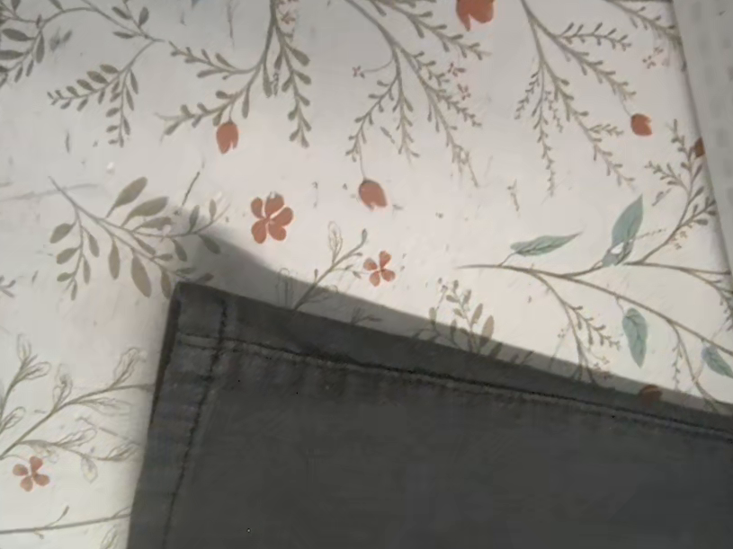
Could you estimate how far the point at (635,152) is from the camera (millimetres)? A rough figure will do. about 257 mm
The point at (403,367) — depth (millimetres)? A rough figure will do. about 238 mm
How much distance separates the camera from the point at (251,520) (millimetres)? A rough figure will do. about 225 mm
How far does the point at (469,366) lie from the point of view of this shot (millimetres)? A rough figure will do. about 245 mm
The point at (661,413) — depth (millimetres)? A rough figure will do. about 269 mm
Which is nearer in depth, the point at (270,28) or the point at (725,225)? the point at (270,28)
The point at (725,225) to the point at (635,152), how far (millimetres)? A rough figure will do. about 43 mm
